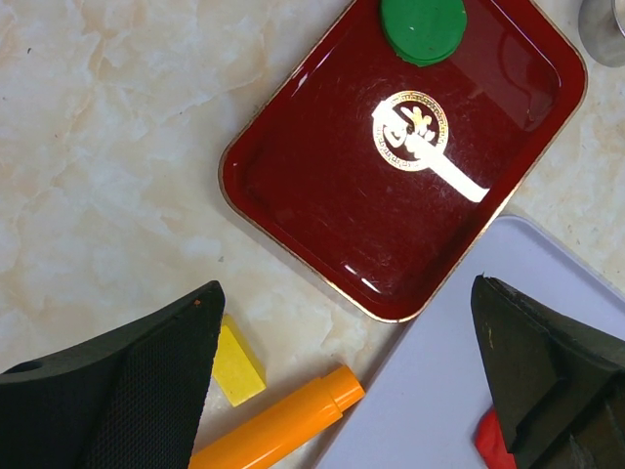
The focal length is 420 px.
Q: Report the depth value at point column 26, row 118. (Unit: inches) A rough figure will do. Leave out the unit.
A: 11
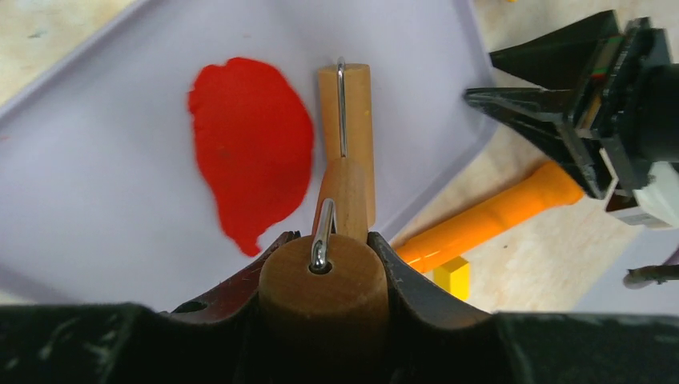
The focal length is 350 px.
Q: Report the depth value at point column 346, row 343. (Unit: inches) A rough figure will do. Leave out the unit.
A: 3
